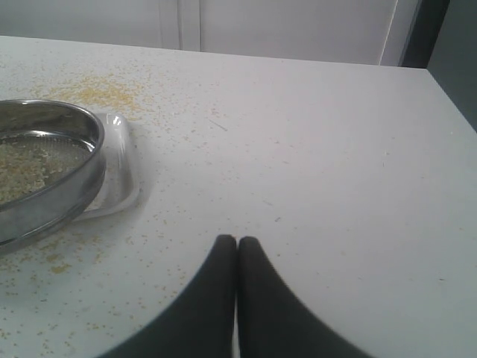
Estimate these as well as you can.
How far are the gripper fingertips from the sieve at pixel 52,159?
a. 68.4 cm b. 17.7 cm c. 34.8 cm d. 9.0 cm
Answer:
c
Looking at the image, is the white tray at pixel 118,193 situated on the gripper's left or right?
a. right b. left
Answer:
b
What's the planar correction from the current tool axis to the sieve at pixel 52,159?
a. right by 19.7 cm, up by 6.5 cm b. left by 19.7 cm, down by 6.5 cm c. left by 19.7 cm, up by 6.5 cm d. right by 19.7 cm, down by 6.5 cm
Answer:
b
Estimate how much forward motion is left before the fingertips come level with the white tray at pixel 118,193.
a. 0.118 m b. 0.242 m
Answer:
b
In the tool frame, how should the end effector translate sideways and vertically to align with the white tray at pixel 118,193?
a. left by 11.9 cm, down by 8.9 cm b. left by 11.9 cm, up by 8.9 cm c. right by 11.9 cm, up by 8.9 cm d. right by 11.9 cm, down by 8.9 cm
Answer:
a
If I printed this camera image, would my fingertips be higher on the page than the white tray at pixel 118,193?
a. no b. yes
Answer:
a
